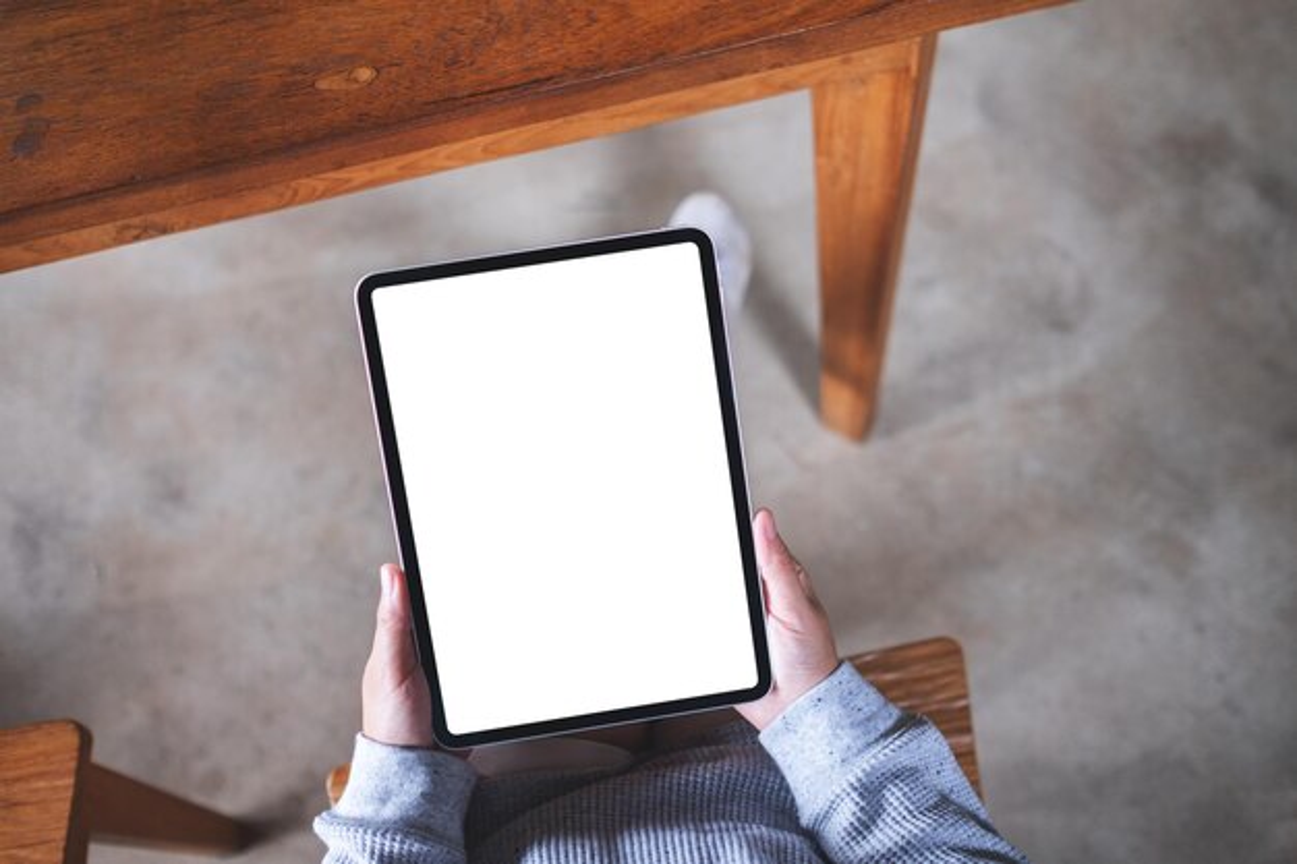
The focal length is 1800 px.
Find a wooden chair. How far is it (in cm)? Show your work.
Position in the image: (898, 682)
Edge pixels: (326, 782), (966, 682)
Apparent size = √((966 - 326)² + (782 - 682)²) = 648 px
Real size ≈ 40.9 cm
Distance from the camera = focal length × real size / apparent size = 1800 × 40.9 / 648 = 113.6 cm
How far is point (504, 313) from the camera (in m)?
1.026
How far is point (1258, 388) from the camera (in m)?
1.558
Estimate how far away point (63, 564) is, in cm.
154.5
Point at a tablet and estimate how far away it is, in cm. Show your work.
Position in the image: (568, 485)
Edge pixels: (527, 253), (610, 722)
Apparent size = √((610 - 527)² + (722 - 253)²) = 476 px
Real size ≈ 27.6 cm
Distance from the camera = focal length × real size / apparent size = 1800 × 27.6 / 476 = 104.4 cm
